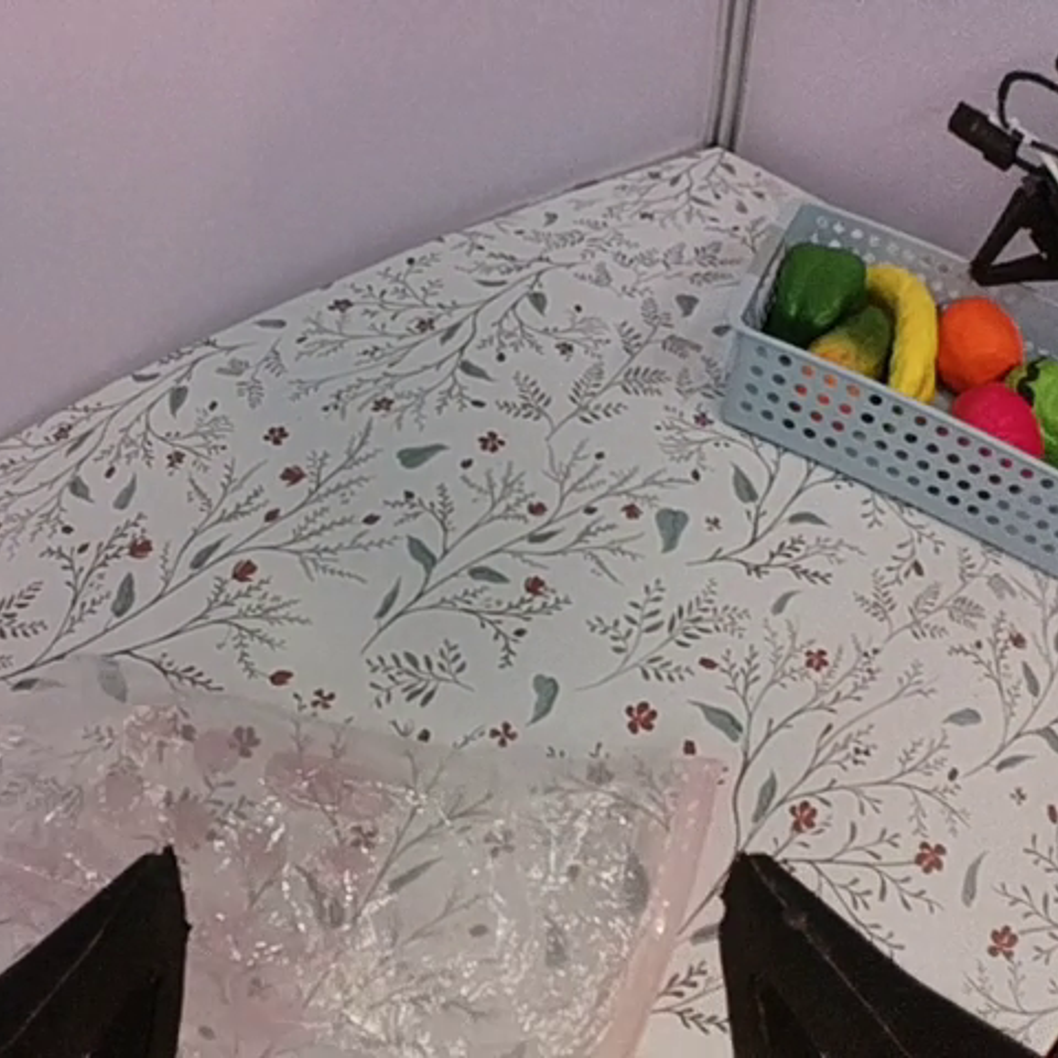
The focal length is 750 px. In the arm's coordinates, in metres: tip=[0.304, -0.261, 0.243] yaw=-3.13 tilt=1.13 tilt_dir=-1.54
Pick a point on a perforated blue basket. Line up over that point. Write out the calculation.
Perforated blue basket: pixel (843, 419)
Going straight down, the gripper lands at: (473, 993)
Error right in the picture ≈ 0.225 m
Error up in the picture ≈ 0.284 m
Picture right, in the arm's axes = (cos(yaw), sin(yaw)) = (cos(-3.13), sin(-3.13)) = (-1.000, -0.012)
Picture up, in the arm's axes = (-sin(yaw), cos(yaw)) = (0.012, -1.000)
Move = error right · picture right + error up · picture up = 0.225 · (-1.000, -0.012) + 0.284 · (0.012, -1.000) = (-0.222, -0.287) m
Target = tip + move = (0.304, -0.261) + (-0.222, -0.287) = (0.082, -0.548) m
Length of the move = √((-0.222)² + (-0.287)²) = 0.363 m
Lined up already (within 0.02 m)? 0.363 ≥ 0.02, so no
